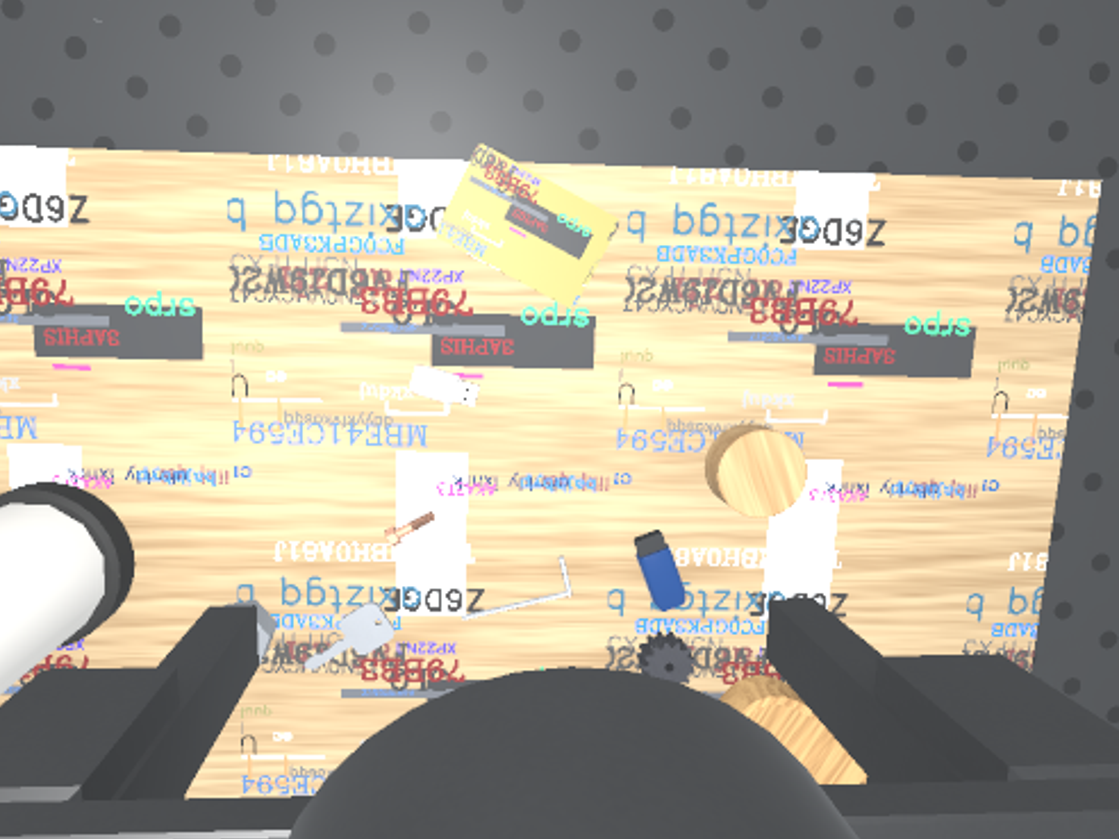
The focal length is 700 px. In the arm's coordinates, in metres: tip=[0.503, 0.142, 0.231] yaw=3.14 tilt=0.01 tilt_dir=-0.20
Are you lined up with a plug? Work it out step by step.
Plug: at (442, 385)
Spot straight below the gripper: (486, 426)
Offset right in the picture ≈ -0.024 m
Offset up in the picture ≈ 0.024 m
Picture right, in the arm's axes = (cos(yaw), sin(yaw)) = (cos(3.14), sin(3.14)) = (-1.000, 0.002)
Picture up, in the arm's axes = (-sin(yaw), cos(yaw)) = (-0.002, -1.000)
Move = offset right × picture right + offset up × picture up = -0.024 × (-1.000, 0.002) + 0.024 × (-0.002, -1.000) = (0.024, -0.024) m
Target = tip + move = (0.503, 0.142) + (0.024, -0.024) = (0.527, 0.118) m
Length of the move = √(0.024² + (-0.024)²) = 0.034 m
Lined up (within 0.02 m)? 0.034 ≥ 0.02, so no
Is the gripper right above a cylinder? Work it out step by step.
Cylinder: at (756, 469)
Spot straight below the gripper: (486, 426)
Offset right in the picture ≈ 0.143 m
Offset up in the picture ≈ -0.020 m
Picture right, in the arm's axes = (cos(yaw), sin(yaw)) = (cos(3.14), sin(3.14)) = (-1.000, 0.002)
Picture up, in the arm's axes = (-sin(yaw), cos(yaw)) = (-0.002, -1.000)
Move = offset right × picture right + offset up × picture up = 0.143 × (-1.000, 0.002) + (-0.020) × (-0.002, -1.000) = (-0.143, 0.020) m
Target = tip + move = (0.503, 0.142) + (-0.143, 0.020) = (0.360, 0.162) m
Length of the move = √((-0.143)² + 0.020²) = 0.144 m
Lined up (within 0.02 m)? 0.144 ≥ 0.02, so no
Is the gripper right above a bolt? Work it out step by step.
Bolt: at (405, 528)
Spot straight below the gripper: (486, 426)
Offset right in the picture ≈ -0.045 m
Offset up in the picture ≈ -0.056 m
Picture right, in the arm's axes = (cos(yaw), sin(yaw)) = (cos(3.14), sin(3.14)) = (-1.000, 0.002)
Picture up, in the arm's axes = (-sin(yaw), cos(yaw)) = (-0.002, -1.000)
Move = offset right × picture right + offset up × picture up = -0.045 × (-1.000, 0.002) + (-0.056) × (-0.002, -1.000) = (0.045, 0.056) m
Target = tip + move = (0.503, 0.142) + (0.045, 0.056) = (0.548, 0.198) m
Length of the move = √(0.045² + 0.056²) = 0.072 m
Lined up (within 0.02 m)? 0.072 ≥ 0.02, so no
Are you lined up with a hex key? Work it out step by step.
Hex key: at (533, 601)
Spot straight below the gripper: (486, 426)
Offset right in the picture ≈ 0.027 m
Offset up in the picture ≈ -0.101 m
Picture right, in the arm's axes = (cos(yaw), sin(yaw)) = (cos(3.14), sin(3.14)) = (-1.000, 0.002)
Picture up, in the arm's axes = (-sin(yaw), cos(yaw)) = (-0.002, -1.000)
Move = offset right × picture right + offset up × picture up = 0.027 × (-1.000, 0.002) + (-0.101) × (-0.002, -1.000) = (-0.027, 0.101) m
Target = tip + move = (0.503, 0.142) + (-0.027, 0.101) = (0.476, 0.243) m
Length of the move = √((-0.027)² + 0.101²) = 0.105 m
Lined up (within 0.02 m)? 0.105 ≥ 0.02, so no
